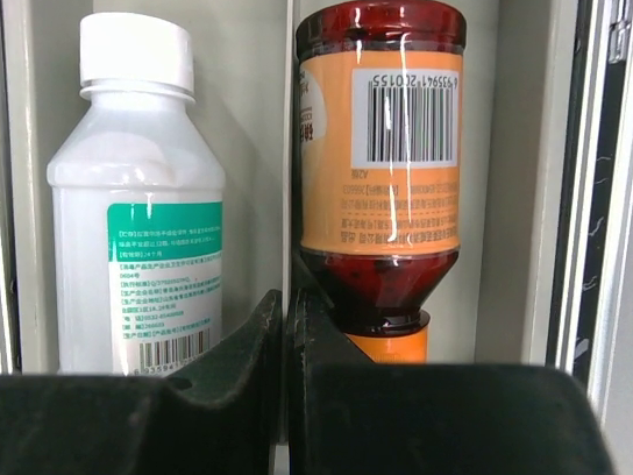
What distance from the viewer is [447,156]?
114 mm

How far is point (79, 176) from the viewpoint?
0.11 metres

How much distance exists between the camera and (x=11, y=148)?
0.12 m

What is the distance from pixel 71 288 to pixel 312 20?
0.09 meters

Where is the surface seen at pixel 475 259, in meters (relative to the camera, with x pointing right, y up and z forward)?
(0.056, -0.008, 0.160)

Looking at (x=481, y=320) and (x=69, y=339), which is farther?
(x=481, y=320)

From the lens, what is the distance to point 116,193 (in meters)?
0.11

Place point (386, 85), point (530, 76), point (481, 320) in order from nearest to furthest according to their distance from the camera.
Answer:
point (386, 85)
point (530, 76)
point (481, 320)

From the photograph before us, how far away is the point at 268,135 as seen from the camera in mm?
154

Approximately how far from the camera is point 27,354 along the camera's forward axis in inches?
4.79

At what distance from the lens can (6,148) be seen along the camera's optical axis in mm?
117

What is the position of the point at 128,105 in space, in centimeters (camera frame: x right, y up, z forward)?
(-4.8, 3.3, 11.6)

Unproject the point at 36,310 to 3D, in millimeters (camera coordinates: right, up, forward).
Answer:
(-75, -19, 120)

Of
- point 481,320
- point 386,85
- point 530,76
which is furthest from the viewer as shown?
point 481,320

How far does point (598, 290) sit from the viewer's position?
0.409 ft

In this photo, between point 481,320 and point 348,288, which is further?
point 481,320

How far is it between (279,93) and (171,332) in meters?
0.08

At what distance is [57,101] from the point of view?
0.13m

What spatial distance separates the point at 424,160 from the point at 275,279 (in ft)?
0.24

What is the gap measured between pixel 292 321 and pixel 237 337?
0.02 meters

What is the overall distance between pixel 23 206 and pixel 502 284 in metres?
0.14

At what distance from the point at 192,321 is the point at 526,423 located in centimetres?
10.2

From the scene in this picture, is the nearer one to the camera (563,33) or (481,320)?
(563,33)
